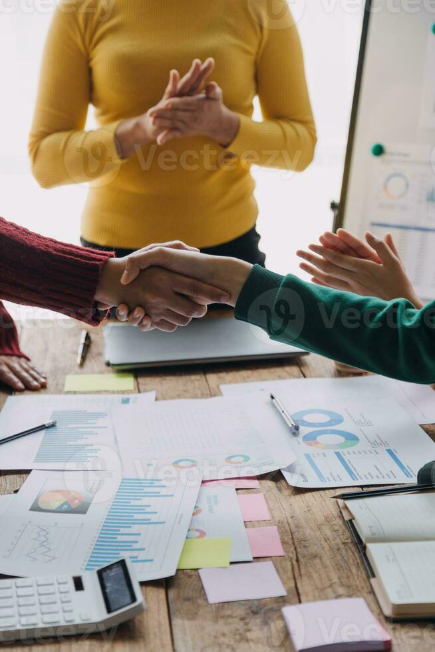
At what distance from the camera does the sticky note seen at [241, 582] appear (m)? Just the number.
Answer: 1.06
Report the depth value at the laptop. [m] Just the number.
Answer: 1.51
Tell me the distance between the camera and the yellow sticky note seen at [100, 382]. [m] Just the number.
Answer: 1.43
With point [223, 527] as zero, what's the depth of the silver pen seen at [285, 415] (m)? Just the number.
Answer: 0.19
Camera-wise, point [54, 275] or point [325, 474], which is closer?
Answer: point [325, 474]
Tell me if point [169, 539] is nearer to the camera than 0.6 m.
Answer: no
How far is the silver pen seen at [285, 415] to point [223, 527] (m)? Just the number.
Answer: 0.24
